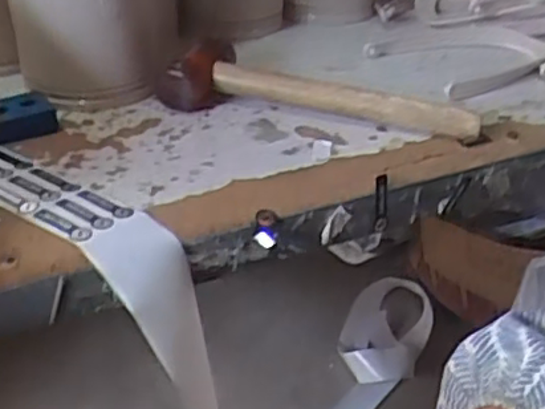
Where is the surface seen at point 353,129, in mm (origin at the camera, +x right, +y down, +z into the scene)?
(72, -67, 663)

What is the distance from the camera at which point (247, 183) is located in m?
0.58

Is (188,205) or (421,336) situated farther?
(421,336)

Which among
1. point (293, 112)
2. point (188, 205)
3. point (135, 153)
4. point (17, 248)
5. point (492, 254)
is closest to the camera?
point (17, 248)

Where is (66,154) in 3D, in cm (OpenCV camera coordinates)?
(-17.4, -4.2, 62.7)

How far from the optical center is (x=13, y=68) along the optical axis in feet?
2.55

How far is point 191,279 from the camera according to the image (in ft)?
1.77

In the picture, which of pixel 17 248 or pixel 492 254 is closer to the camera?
pixel 17 248

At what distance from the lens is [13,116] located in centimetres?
65.9

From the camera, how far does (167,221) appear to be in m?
0.55

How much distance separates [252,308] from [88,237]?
0.91m

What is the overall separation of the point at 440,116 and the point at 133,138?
0.899 ft

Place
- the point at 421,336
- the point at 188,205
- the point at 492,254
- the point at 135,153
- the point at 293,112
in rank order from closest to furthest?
the point at 188,205 < the point at 135,153 < the point at 293,112 < the point at 492,254 < the point at 421,336

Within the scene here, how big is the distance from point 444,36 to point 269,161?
0.39 meters

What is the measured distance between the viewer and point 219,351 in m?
1.41

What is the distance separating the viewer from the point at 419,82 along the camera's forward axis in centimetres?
82.8

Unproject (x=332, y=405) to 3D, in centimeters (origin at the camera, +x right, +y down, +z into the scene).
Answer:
(10.7, 36.1, 132.8)

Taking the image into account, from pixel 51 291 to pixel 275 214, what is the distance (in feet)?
0.56

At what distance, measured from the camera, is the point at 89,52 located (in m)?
0.74

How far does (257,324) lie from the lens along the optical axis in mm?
1426

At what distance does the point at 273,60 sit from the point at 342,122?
23.9 centimetres

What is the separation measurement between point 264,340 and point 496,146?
865mm

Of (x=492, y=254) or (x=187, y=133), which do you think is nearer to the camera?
(x=187, y=133)
